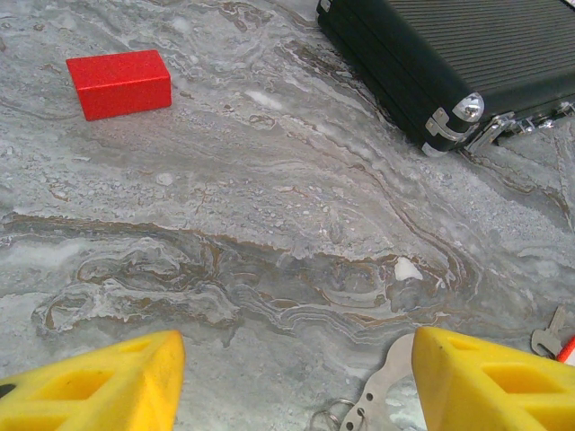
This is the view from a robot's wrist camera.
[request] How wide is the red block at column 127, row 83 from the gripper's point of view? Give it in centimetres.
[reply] 3.9cm
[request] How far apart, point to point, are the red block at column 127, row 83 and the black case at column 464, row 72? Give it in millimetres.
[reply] 246mm
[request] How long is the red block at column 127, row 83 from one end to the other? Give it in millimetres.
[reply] 58mm
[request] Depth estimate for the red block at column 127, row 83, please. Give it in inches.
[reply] 9.2in
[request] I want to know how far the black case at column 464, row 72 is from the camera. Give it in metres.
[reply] 0.269m
